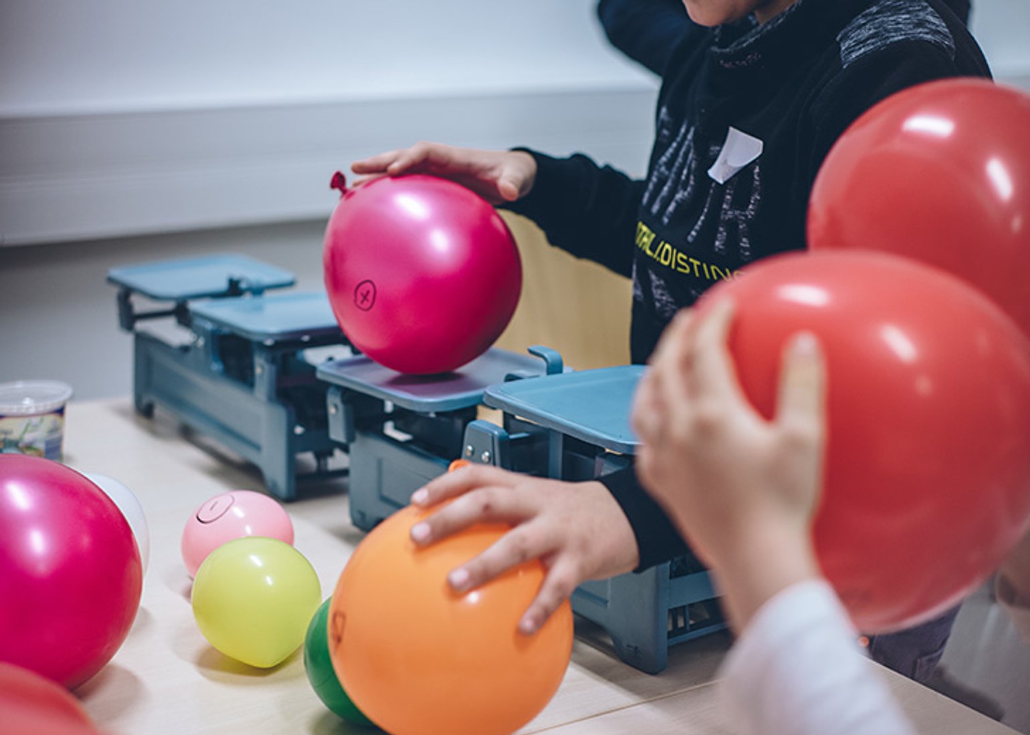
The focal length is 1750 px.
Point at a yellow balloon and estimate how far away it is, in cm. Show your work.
Pixel: (255, 599)
Endpoints: (253, 665), (259, 536)
Span in the image = sqrt((259 - 253)^2 + (665 - 536)^2) = 129 px
True span ≈ 8.6 cm
Distance from the camera = focal length * true span / span in the image = 1750 * 8.6 / 129 = 116.7 cm
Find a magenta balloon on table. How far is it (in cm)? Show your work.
Pixel: (421, 270)
Endpoints: (336, 176), (486, 349)
Span in the image = sqrt((486 - 336)^2 + (349 - 176)^2) = 229 px
True span ≈ 17.4 cm
Distance from the camera = focal length * true span / span in the image = 1750 * 17.4 / 229 = 133.0 cm
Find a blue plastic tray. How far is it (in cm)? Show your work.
Pixel: (431, 384)
Endpoints: (320, 378), (542, 374)
Span in the image = sqrt((542 - 320)^2 + (378 - 374)^2) = 222 px
True span ≈ 17.5 cm
Distance from the camera = focal length * true span / span in the image = 1750 * 17.5 / 222 = 138.0 cm
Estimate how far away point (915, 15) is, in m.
1.22
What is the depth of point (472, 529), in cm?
101.3
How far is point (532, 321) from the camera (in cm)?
181.2
